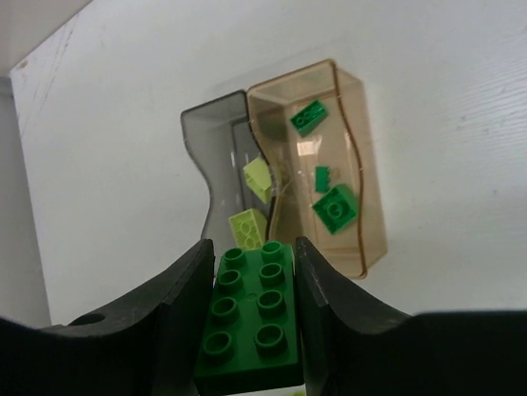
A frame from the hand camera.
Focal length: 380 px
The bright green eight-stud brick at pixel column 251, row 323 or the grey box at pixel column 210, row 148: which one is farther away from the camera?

grey box

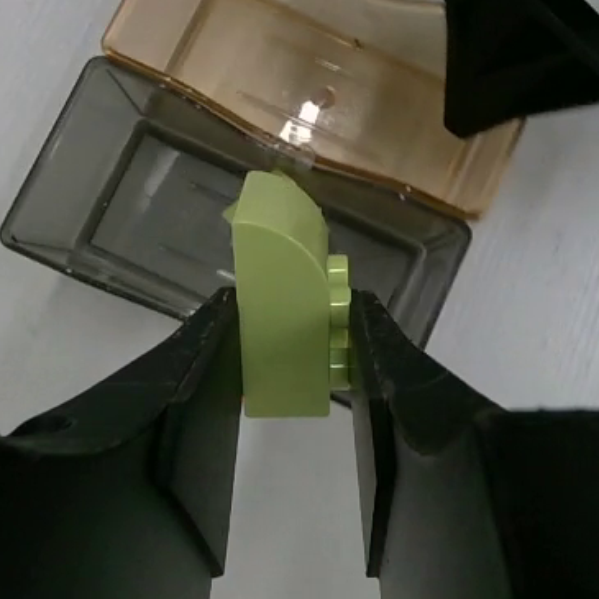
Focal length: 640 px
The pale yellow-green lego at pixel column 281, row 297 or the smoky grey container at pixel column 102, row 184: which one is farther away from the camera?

smoky grey container

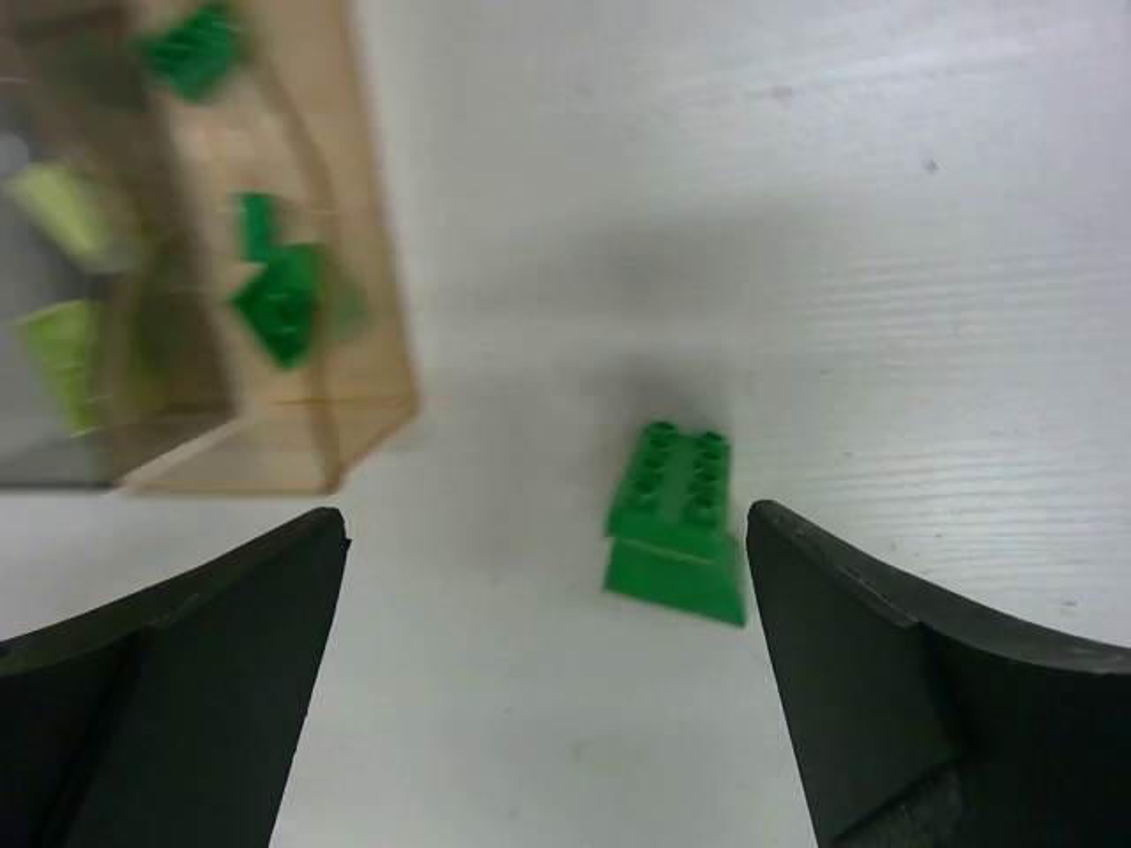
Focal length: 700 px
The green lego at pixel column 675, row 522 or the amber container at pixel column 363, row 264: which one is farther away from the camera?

amber container

